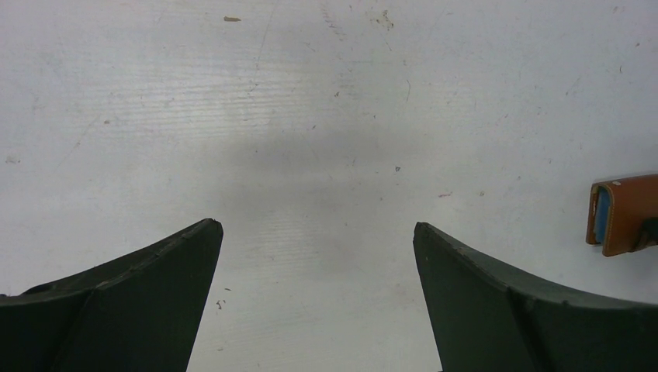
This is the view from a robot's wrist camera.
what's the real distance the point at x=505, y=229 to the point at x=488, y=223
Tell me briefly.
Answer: approx 2.2 cm
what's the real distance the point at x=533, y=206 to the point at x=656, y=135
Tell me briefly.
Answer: approx 16.4 cm
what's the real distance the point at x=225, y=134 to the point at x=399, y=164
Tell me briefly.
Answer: approx 15.5 cm
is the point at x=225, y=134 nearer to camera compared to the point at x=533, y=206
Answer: Yes
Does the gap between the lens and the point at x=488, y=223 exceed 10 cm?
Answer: Yes
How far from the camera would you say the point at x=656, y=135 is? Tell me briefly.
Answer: About 36.1 cm from the camera.
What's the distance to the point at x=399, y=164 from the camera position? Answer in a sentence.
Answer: It's 30.8 cm away.
